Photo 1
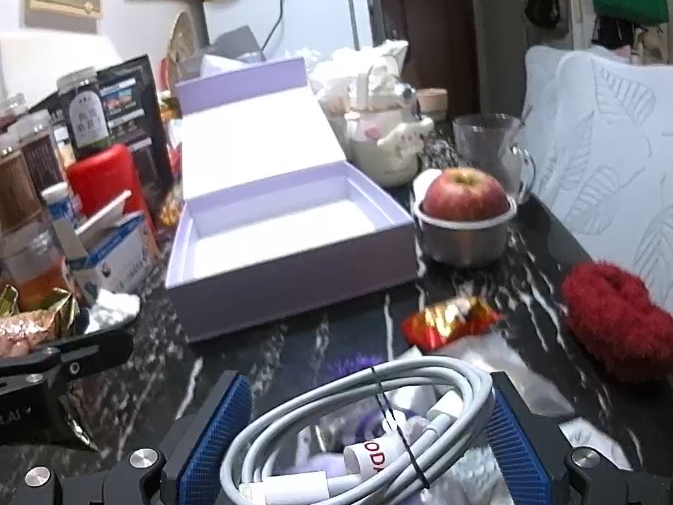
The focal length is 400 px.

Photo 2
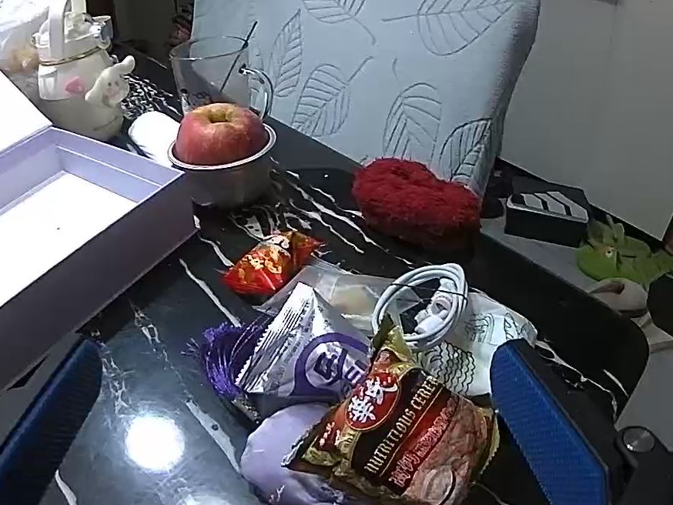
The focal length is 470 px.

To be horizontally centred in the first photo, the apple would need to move left.
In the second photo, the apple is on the left.
